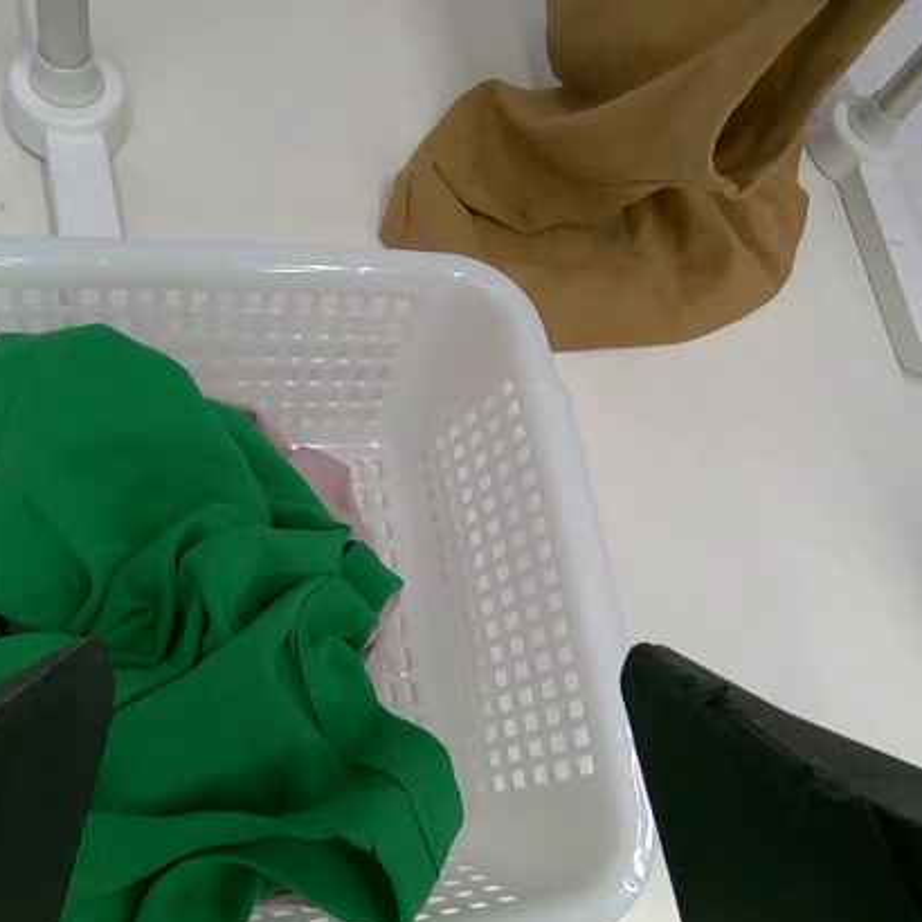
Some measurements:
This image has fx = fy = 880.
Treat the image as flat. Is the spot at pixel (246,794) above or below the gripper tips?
below
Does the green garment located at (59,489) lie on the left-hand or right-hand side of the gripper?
left
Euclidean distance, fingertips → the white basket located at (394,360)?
about 26.6 cm
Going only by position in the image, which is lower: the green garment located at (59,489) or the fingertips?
the fingertips
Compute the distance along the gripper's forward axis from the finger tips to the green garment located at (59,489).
about 11.7 cm
